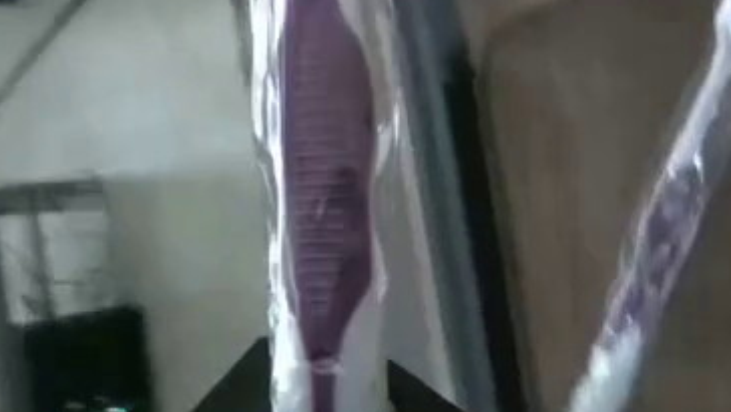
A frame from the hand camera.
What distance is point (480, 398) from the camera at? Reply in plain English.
Point (480, 398) is at a depth of 24.7cm.

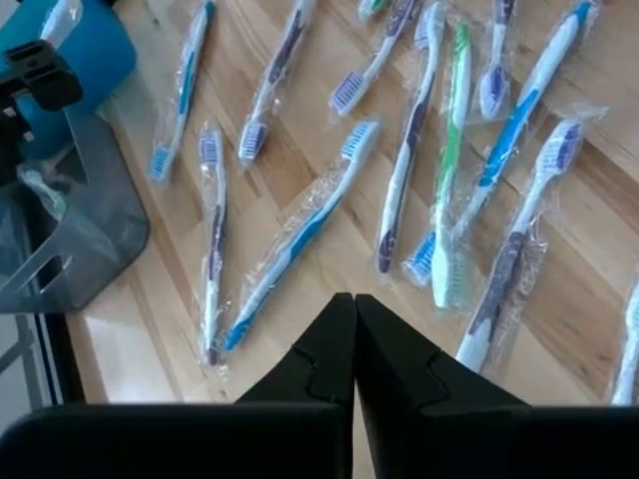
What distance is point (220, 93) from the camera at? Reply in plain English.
Point (220, 93) is at a depth of 38.2cm.

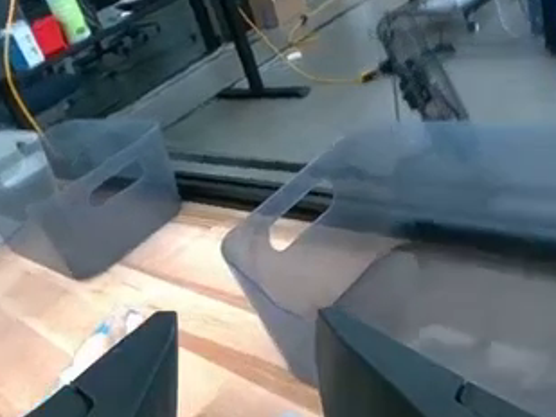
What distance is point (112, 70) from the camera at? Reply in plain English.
Point (112, 70) is at a depth of 396.0cm.

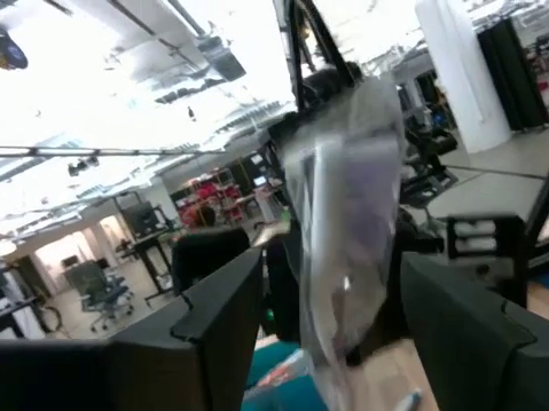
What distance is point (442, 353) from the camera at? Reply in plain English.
Point (442, 353) is at a depth of 7.8cm.

